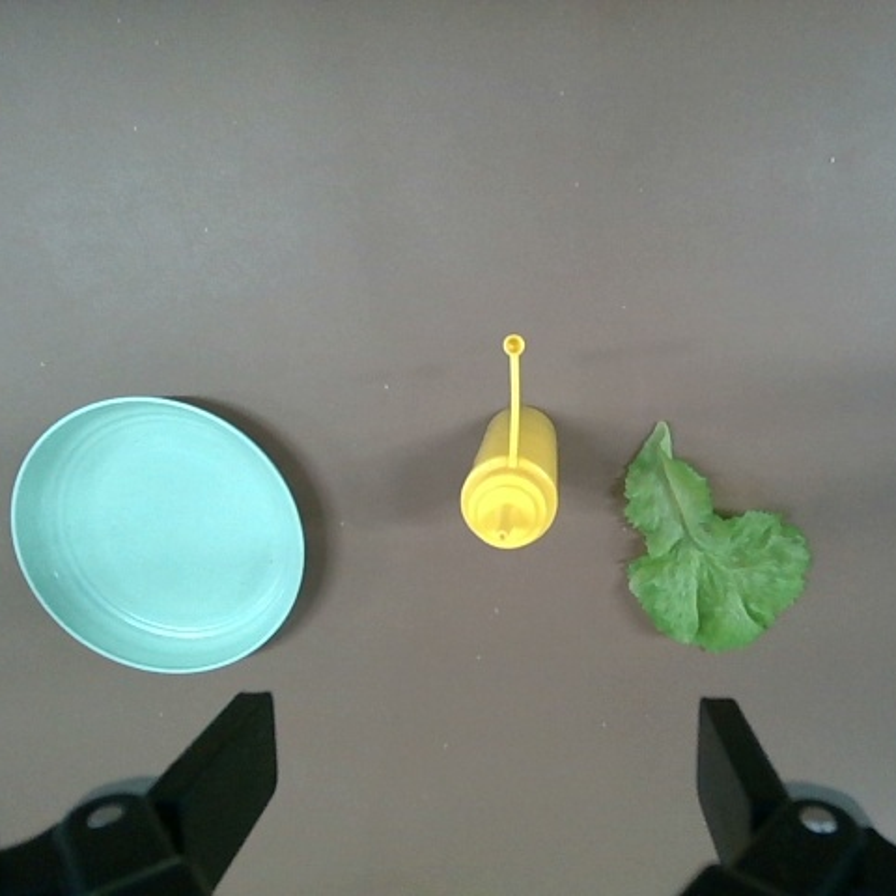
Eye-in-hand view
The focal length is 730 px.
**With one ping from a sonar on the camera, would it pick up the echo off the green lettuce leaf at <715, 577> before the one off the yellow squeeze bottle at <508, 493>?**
No

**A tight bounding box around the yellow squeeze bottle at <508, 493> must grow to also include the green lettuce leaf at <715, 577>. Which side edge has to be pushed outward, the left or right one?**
Right

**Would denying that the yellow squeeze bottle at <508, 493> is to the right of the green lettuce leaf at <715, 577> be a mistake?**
No

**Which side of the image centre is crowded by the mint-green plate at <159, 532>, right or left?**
Left

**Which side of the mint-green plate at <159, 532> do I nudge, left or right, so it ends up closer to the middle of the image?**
Left

